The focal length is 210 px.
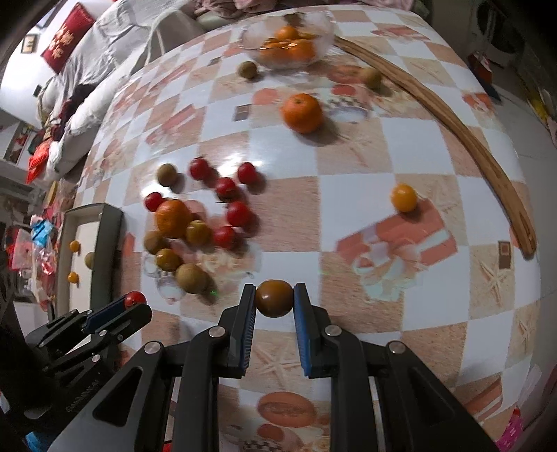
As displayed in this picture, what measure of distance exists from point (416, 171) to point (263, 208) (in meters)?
0.138

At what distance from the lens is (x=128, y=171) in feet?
0.855

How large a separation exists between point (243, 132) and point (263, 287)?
0.547ft

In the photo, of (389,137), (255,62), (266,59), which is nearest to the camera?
(389,137)

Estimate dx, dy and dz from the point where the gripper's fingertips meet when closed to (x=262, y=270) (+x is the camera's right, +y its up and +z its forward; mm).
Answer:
(-10, 10, 42)

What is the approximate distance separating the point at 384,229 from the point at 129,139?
0.397 meters

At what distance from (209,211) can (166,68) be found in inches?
15.88

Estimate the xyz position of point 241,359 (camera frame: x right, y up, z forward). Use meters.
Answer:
(-0.011, -0.042, 0.065)

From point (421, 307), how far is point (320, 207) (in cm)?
11.5

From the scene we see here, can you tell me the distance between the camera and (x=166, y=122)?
25.5cm

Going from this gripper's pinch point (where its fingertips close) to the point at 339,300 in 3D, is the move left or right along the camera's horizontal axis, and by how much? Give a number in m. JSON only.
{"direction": "right", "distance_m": 0.048}

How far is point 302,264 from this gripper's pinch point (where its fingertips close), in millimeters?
43

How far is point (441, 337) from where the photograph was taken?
0.117 m

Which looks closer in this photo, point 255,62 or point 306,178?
point 306,178

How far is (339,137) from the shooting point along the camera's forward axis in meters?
0.173

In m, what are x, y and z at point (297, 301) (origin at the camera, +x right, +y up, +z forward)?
(0.012, -0.031, 0.099)

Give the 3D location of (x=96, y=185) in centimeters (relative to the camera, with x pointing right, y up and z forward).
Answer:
(-33.8, 9.9, 29.6)

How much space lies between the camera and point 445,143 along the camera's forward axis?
0.460 feet

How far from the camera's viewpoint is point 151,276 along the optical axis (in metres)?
0.207

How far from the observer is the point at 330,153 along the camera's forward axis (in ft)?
0.566

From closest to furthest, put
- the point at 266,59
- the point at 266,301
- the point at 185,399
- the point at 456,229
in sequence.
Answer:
the point at 185,399
the point at 266,301
the point at 456,229
the point at 266,59

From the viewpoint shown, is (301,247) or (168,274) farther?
(168,274)

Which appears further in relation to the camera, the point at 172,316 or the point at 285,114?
the point at 172,316

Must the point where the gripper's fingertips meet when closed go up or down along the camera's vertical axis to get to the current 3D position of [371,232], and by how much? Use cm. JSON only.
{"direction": "up", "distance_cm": 4.0}

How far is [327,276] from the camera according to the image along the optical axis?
0.155 meters

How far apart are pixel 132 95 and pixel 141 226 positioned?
0.382m

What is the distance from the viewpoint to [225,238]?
0.555 ft
